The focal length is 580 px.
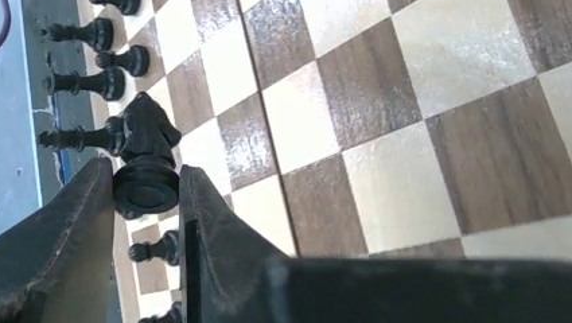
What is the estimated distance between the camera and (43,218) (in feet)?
0.320

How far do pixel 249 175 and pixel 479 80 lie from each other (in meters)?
0.092

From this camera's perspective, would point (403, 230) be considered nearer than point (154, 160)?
No

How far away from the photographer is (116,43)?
0.959 feet

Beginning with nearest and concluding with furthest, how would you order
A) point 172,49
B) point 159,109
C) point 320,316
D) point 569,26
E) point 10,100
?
1. point 320,316
2. point 569,26
3. point 159,109
4. point 172,49
5. point 10,100

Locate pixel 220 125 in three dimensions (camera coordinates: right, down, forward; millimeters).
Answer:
(-26, -14, 227)

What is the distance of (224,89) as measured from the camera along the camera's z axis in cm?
22.4

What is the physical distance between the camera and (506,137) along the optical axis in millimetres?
146

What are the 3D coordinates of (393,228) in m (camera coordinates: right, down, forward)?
(0.028, 0.018, 0.171)

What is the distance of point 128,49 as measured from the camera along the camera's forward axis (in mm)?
282

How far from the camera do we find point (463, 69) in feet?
0.500

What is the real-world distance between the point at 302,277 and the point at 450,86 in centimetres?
12.9

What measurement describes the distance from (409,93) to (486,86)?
21mm

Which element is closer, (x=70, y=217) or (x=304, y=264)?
(x=304, y=264)

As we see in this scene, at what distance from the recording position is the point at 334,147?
18.5cm

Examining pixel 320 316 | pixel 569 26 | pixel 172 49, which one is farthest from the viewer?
pixel 172 49

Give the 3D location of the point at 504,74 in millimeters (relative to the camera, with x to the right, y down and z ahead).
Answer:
(50, -21, 145)

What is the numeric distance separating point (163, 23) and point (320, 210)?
120mm

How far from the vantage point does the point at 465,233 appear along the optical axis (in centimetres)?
15.6

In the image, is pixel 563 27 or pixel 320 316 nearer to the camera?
pixel 320 316

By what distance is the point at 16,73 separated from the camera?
0.489 metres

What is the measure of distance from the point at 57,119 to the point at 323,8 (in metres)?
0.298

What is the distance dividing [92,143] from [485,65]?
0.615 feet
